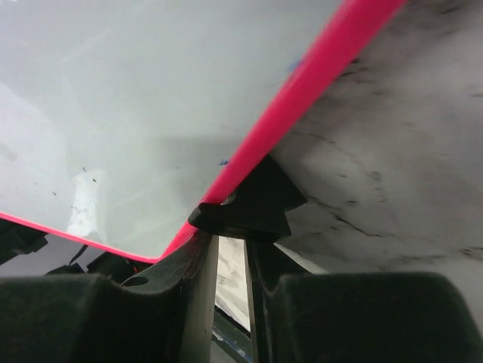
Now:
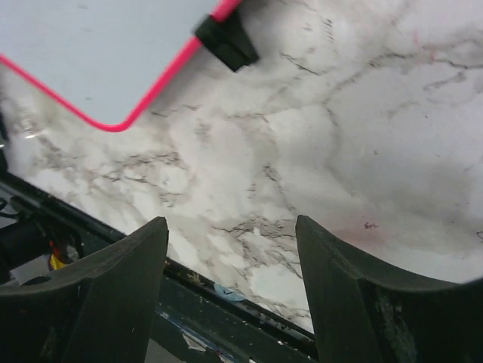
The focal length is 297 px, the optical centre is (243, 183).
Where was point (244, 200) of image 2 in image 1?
hidden
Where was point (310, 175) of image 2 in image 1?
hidden
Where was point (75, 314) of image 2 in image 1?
on the gripper
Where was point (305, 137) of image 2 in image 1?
hidden
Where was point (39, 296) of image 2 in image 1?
on the gripper
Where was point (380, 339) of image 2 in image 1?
on the gripper
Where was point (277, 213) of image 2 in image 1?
hidden
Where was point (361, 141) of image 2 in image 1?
hidden
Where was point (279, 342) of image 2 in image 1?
out of view
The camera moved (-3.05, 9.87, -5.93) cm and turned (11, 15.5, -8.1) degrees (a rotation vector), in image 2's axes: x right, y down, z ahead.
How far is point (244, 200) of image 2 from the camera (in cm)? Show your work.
In image 1: hidden, so can't triangulate
Estimated depth ≈ 22.0 cm
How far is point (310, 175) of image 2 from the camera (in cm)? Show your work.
In image 1: hidden, so can't triangulate
Estimated depth ≈ 18.3 cm
